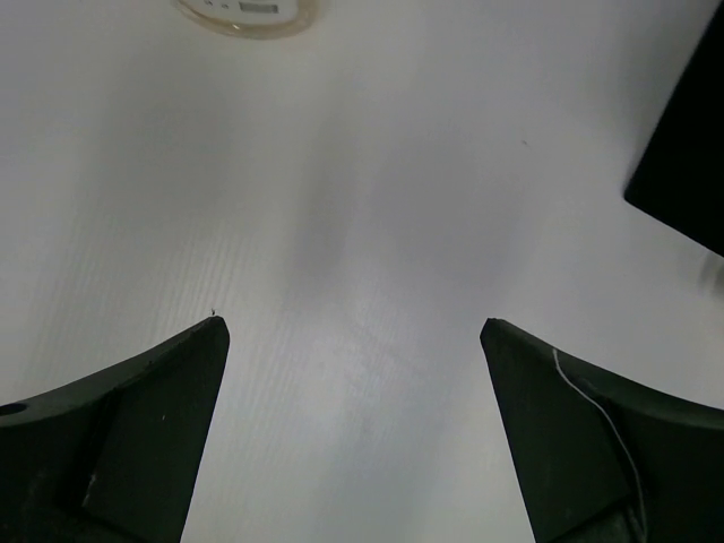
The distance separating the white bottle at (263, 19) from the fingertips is 247 millimeters.
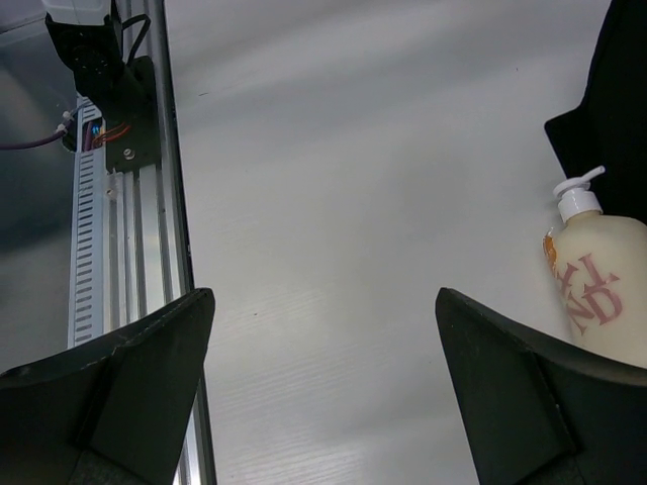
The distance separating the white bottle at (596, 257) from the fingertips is 255 millimeters.
